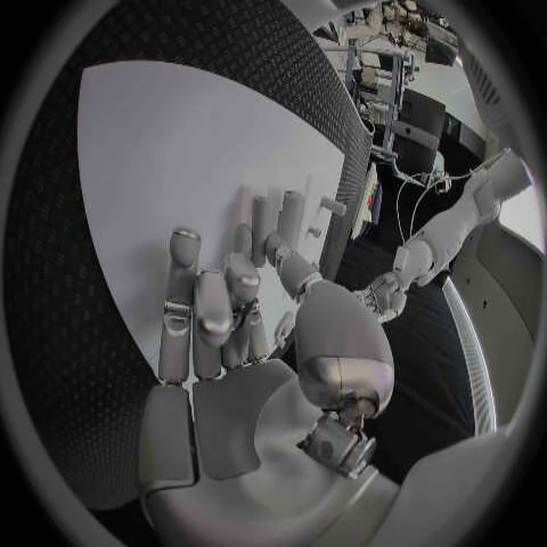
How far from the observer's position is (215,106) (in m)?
0.077

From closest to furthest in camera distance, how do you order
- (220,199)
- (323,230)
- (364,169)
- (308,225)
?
(220,199), (308,225), (323,230), (364,169)

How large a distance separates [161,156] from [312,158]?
0.188 metres

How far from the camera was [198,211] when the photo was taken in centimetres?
10.2

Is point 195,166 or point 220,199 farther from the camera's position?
point 220,199

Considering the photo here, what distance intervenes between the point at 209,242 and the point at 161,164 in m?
0.061

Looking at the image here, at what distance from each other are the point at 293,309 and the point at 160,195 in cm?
32.7

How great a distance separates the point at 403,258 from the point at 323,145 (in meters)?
0.315

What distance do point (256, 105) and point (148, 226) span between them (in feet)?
0.371

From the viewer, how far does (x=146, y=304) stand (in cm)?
9.1

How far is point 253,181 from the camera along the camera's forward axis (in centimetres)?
13.0

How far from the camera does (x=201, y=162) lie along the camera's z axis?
8.8cm

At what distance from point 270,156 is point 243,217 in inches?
2.18

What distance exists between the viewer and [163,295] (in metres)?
0.102

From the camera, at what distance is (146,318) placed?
0.094 metres

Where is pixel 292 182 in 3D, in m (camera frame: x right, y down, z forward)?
(0.028, -0.087, 0.171)

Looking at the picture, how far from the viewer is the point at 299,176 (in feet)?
0.579

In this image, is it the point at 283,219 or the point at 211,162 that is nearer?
the point at 211,162

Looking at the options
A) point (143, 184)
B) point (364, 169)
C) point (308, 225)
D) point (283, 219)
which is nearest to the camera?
point (143, 184)

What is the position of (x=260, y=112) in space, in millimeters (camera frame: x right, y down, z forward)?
(-8, -110, 103)

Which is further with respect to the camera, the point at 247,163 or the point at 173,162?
the point at 247,163

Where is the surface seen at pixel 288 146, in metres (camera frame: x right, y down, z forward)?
(0.022, -0.111, 0.144)

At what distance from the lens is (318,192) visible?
9.15 inches
